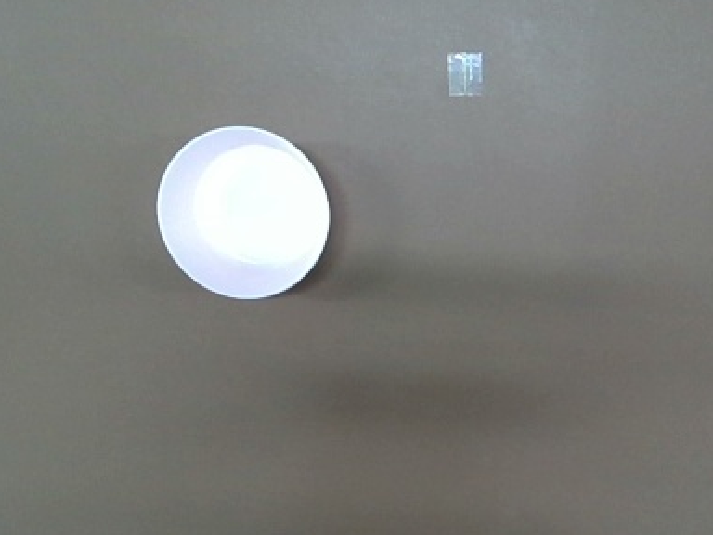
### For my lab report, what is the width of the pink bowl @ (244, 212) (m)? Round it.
0.13

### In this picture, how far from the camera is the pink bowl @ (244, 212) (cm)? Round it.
54

